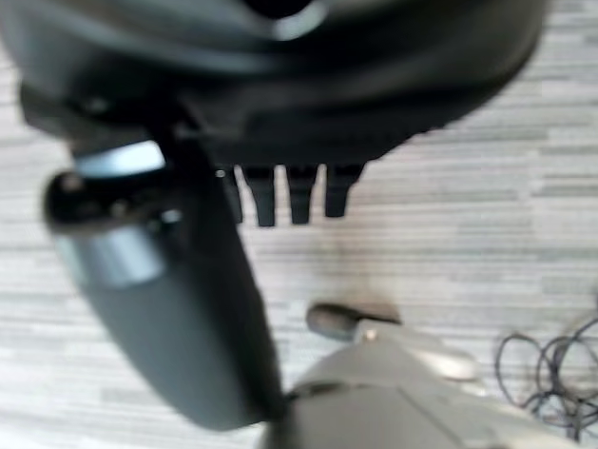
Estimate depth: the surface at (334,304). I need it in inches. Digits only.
23.7
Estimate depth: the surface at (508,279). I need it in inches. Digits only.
23.1
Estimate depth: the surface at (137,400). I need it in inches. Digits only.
24.9
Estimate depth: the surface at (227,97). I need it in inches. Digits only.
2.1
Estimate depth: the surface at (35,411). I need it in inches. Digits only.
25.9
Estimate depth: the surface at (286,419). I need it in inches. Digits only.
5.1
